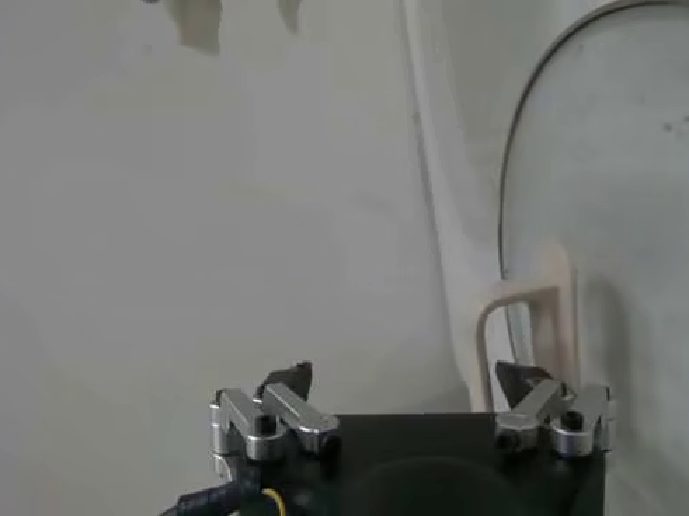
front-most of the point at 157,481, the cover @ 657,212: The cover @ 657,212.
